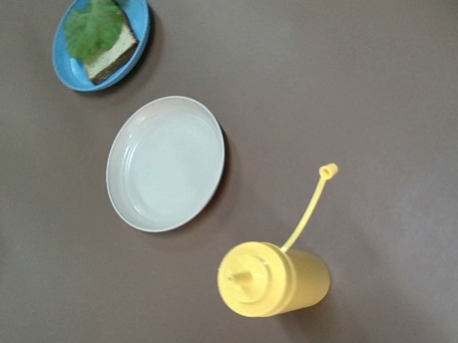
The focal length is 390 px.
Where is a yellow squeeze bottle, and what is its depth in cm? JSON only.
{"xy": [266, 279], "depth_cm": 30.2}
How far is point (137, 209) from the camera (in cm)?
56.2
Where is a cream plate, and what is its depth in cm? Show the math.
Position in the image: (165, 165)
Edge pixels: (117, 211), (212, 116)
Apparent size = sqrt((212 - 117)^2 + (211 - 116)^2) = 134 px
Actual size ≈ 19.5 cm
Distance from the camera = focal length * actual size / apparent size = 390 * 19.5 / 134 = 56.8 cm
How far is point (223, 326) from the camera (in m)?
0.494
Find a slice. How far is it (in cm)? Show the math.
Position in the image: (112, 60)
Edge pixels: (92, 81), (131, 29)
Apparent size = sqrt((131 - 92)^2 + (81 - 29)^2) = 65 px
Actual size ≈ 10.6 cm
Distance from the camera = focal length * actual size / apparent size = 390 * 10.6 / 65 = 63.6 cm
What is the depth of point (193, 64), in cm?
58.5
